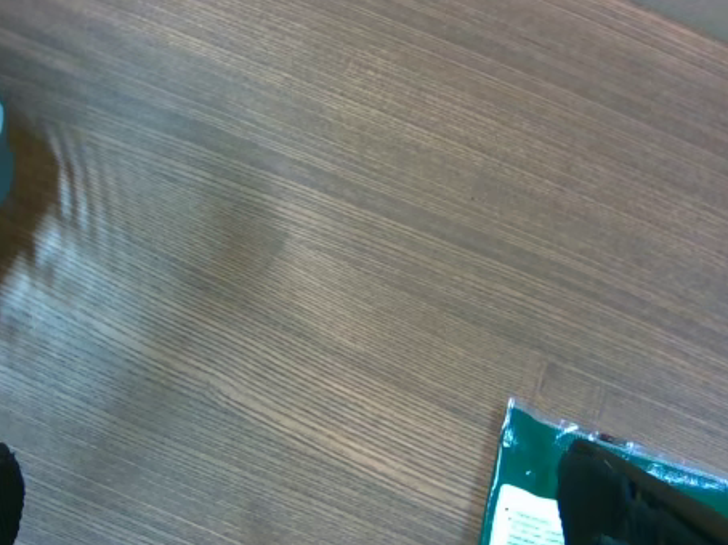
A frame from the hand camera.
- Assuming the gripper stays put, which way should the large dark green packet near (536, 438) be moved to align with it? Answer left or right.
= left
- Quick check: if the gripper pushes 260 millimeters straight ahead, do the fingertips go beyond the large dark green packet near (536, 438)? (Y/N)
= Y
